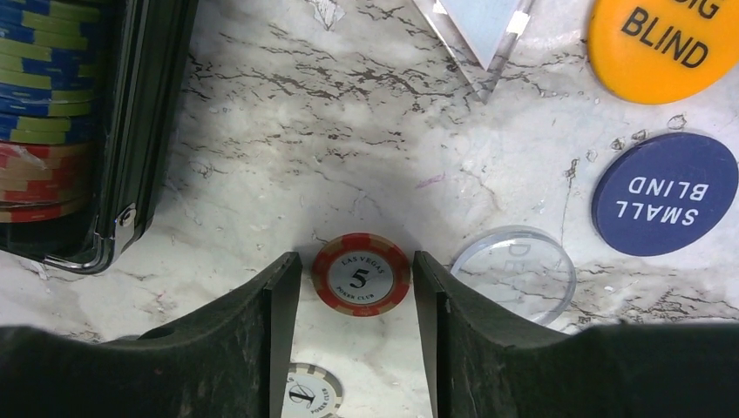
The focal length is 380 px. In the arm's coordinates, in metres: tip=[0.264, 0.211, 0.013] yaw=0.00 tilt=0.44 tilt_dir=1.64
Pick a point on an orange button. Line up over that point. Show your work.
Orange button: at (663, 43)
Where the gripper would land: (358, 259)
Error right in the image: about 0.094 m
Error up in the image: about 0.077 m
Image right, in the arm's axes = (cos(yaw), sin(yaw)) = (cos(0.00), sin(0.00)) = (1.000, 0.000)
Image up, in the arm's axes = (-sin(yaw), cos(yaw)) = (0.000, 1.000)
Move = error right * image right + error up * image up = 0.094 * (1.000, 0.000) + 0.077 * (0.000, 1.000) = (0.094, 0.077) m
Goal = tip + move = (0.264, 0.211) + (0.094, 0.077) = (0.358, 0.288) m
Distance to move = sqrt(0.094^2 + 0.077^2) = 0.122 m
Lined up before the move (within 0.02 m)? 0.122 >= 0.02, so no
